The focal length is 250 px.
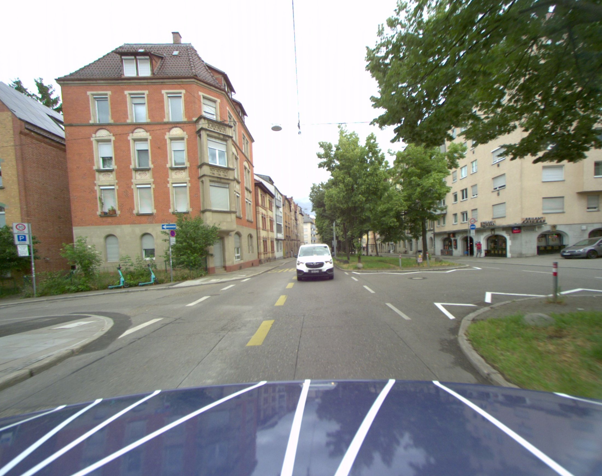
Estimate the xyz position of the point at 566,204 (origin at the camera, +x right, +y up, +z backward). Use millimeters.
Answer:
(23221, 2884, -21472)

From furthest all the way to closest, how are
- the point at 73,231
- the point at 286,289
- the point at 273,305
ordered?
the point at 73,231, the point at 286,289, the point at 273,305

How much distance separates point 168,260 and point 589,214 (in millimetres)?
34080

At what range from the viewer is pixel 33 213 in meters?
18.6

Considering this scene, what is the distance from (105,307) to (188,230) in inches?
259

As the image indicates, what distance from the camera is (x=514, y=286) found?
7.18 metres

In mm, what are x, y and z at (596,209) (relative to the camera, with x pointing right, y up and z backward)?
(25729, 2485, -21254)

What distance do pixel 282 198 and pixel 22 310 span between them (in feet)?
130

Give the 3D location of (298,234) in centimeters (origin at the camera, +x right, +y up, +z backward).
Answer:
(-80, 95, -7654)

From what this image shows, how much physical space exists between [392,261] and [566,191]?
18.8m

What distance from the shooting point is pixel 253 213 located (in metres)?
27.1

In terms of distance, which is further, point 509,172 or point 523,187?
point 509,172

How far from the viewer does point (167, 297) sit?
34.3 feet

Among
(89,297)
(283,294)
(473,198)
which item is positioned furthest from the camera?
(473,198)

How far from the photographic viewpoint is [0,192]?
59.7ft

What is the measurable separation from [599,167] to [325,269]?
3010 cm

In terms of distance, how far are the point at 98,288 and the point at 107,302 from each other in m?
5.11

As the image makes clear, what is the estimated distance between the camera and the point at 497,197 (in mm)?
24996

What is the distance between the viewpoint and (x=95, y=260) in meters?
14.7

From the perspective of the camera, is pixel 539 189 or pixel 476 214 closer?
pixel 539 189

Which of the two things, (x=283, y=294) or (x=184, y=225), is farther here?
(x=184, y=225)

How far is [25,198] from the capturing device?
59.8 ft

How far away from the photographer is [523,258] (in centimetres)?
1701
